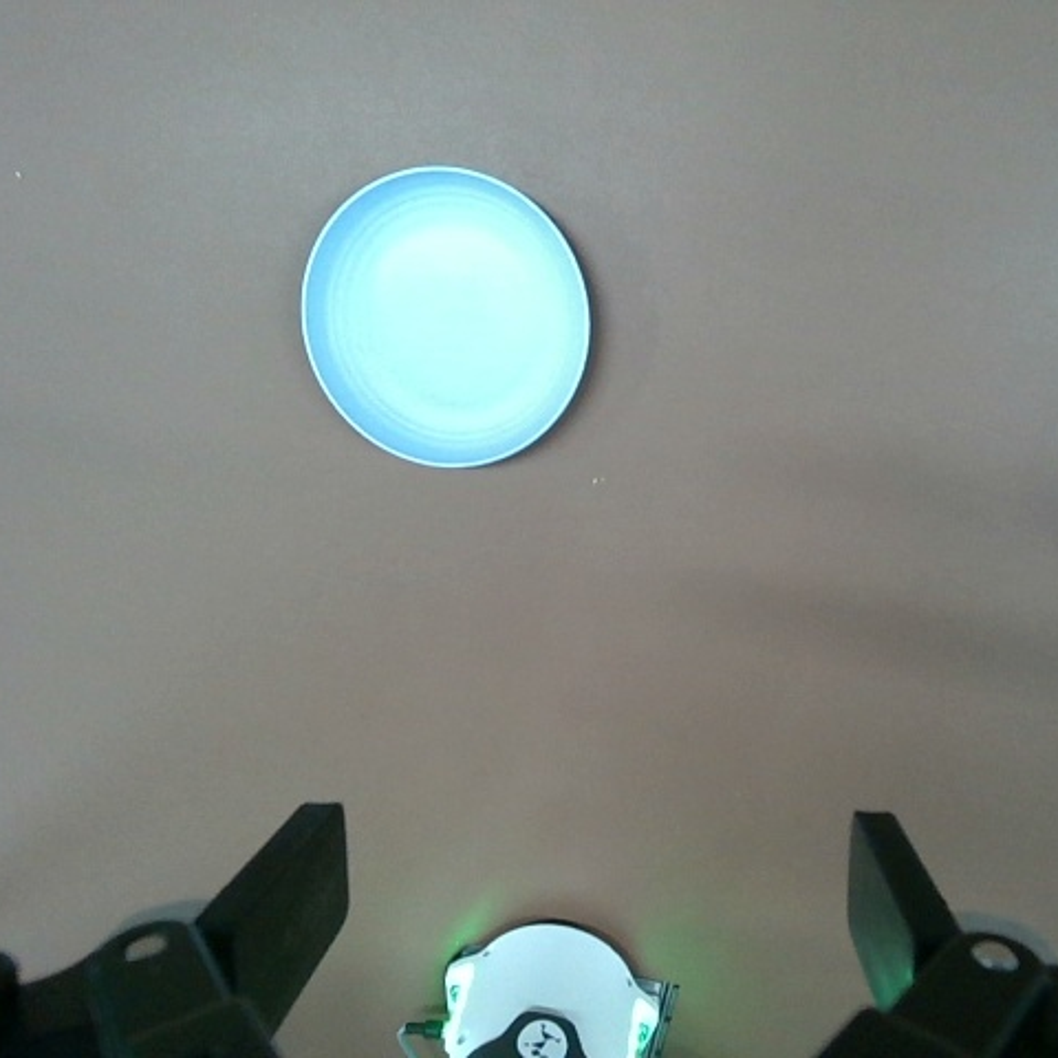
1. How wide should I open the fingers to get around the blue plate (cm)? Reply in plain English.
The estimated width of the blue plate is 19.6 cm.
2. How far off is the blue plate from whoever took this picture (cm)? Reply in plain English.
The blue plate lies at roughly 59.8 cm from the camera.
